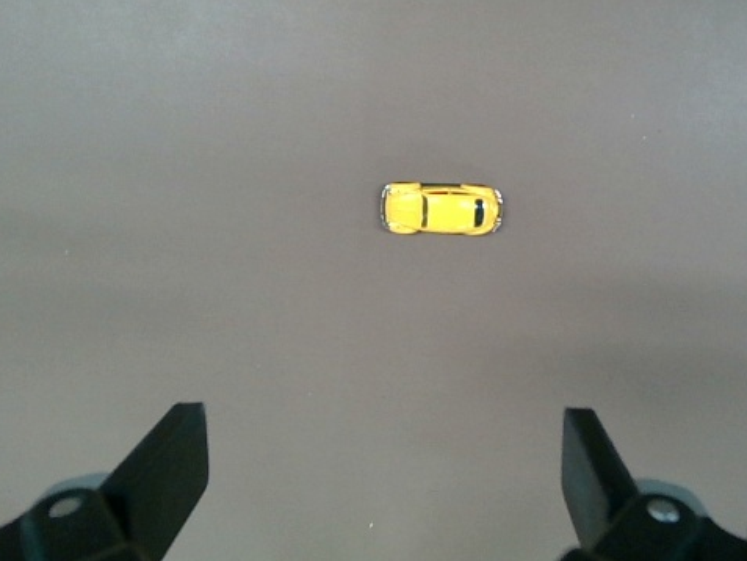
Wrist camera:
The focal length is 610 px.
(1) Horizontal and vertical move so the jaws point at the yellow beetle car at 414,206, in cm? No need to be exact. Answer in JSON. Positive means left and down.
Solution: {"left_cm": 0, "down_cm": -1}
(2) How far in front of the end effector tip, along its axis, is the yellow beetle car at 414,206, in cm? No need to be exact. Answer in JSON.
Solution: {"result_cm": 39}
